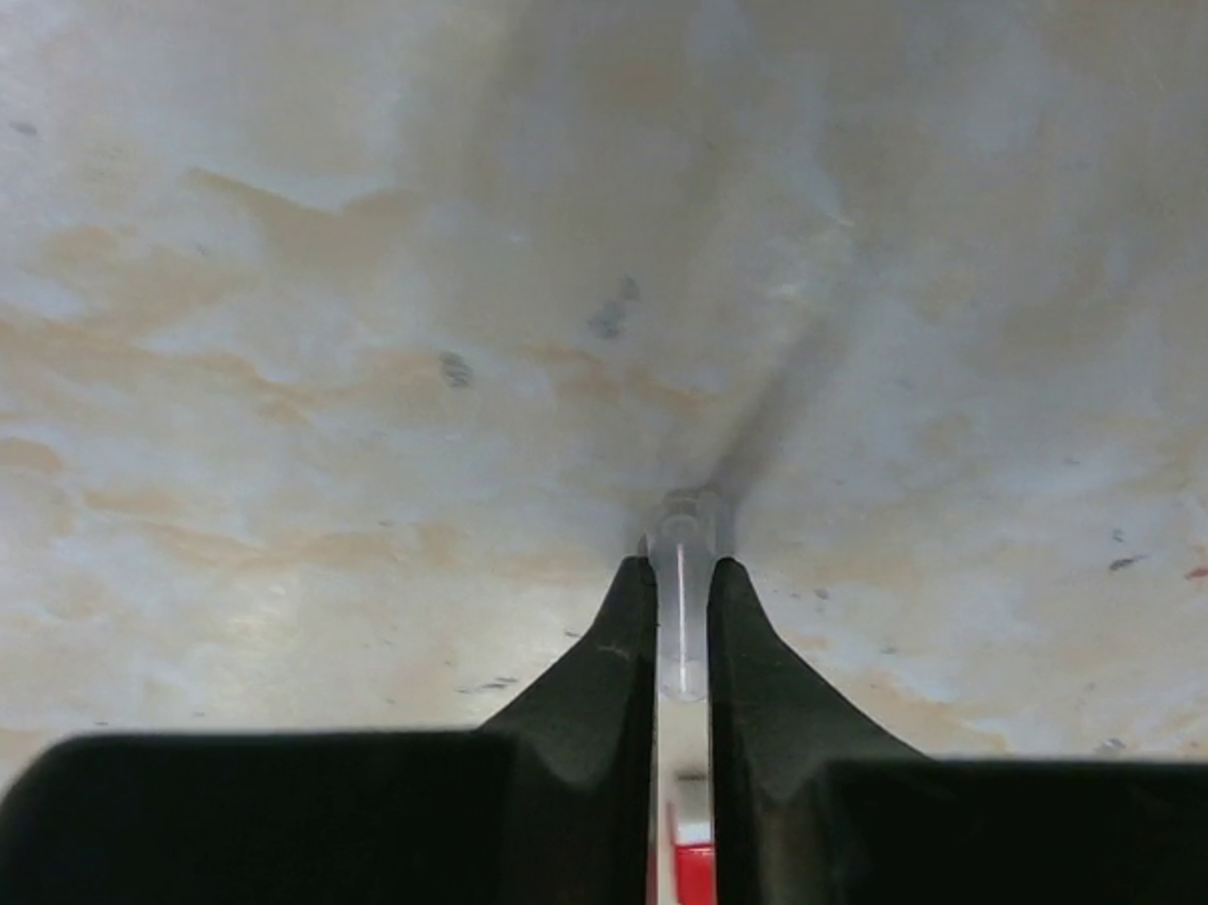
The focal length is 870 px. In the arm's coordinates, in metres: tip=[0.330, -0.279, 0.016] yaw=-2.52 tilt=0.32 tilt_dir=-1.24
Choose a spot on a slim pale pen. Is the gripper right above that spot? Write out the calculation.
Slim pale pen: pixel (683, 584)
Going straight down, the gripper lands at: (682, 556)
Error right in the picture: about 0.000 m
Error up in the picture: about -0.001 m
Picture right, in the arm's axes = (cos(yaw), sin(yaw)) = (cos(-2.52), sin(-2.52)) = (-0.813, -0.582)
Picture up, in the arm's axes = (-sin(yaw), cos(yaw)) = (0.582, -0.813)
Move = error right * picture right + error up * picture up = 0.000 * (-0.813, -0.582) + (-0.001) * (0.582, -0.813) = (-0.001, 0.001) m
Goal = tip + move = (0.330, -0.279) + (-0.001, 0.001) = (0.329, -0.278) m
Distance to move = sqrt((-0.001)^2 + 0.001^2) = 0.001 m
Lined up (within 0.02 m)? 0.001 < 0.02, so yes
